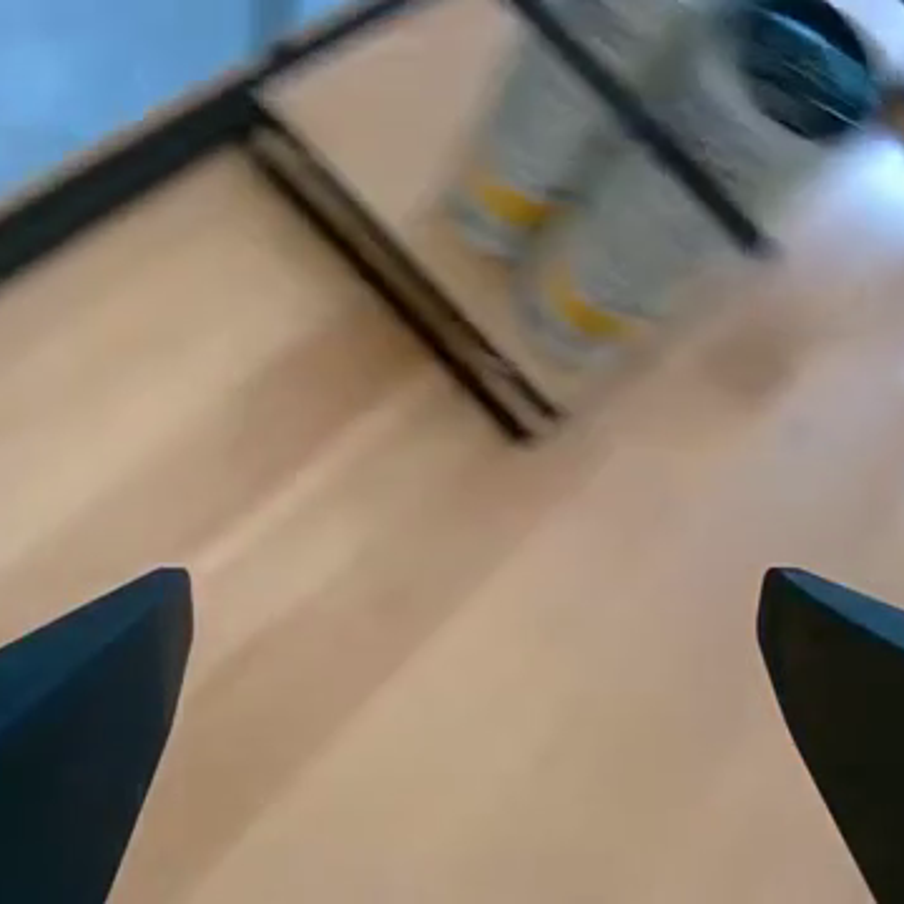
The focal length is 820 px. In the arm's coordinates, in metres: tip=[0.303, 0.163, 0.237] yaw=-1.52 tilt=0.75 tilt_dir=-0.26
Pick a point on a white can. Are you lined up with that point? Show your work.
White can: at (543, 139)
Going straight down, the gripper lands at: (256, 710)
Gap right in the image ≈ 0.078 m
Gap up in the image ≈ 0.194 m
Image right, in the arm's axes = (cos(yaw), sin(yaw)) = (cos(-1.52), sin(-1.52)) = (0.051, -0.999)
Image up, in the arm's axes = (-sin(yaw), cos(yaw)) = (0.999, 0.051)
Move = gap right * image right + gap up * image up = 0.078 * (0.051, -0.999) + 0.194 * (0.999, 0.051) = (0.198, -0.068) m
New position = tip + move = (0.303, 0.163) + (0.198, -0.068) = (0.501, 0.095) m
Distance to move = sqrt(0.198^2 + (-0.068)^2) = 0.209 m
Lined up (within 0.02 m)? 0.209 >= 0.02, so no
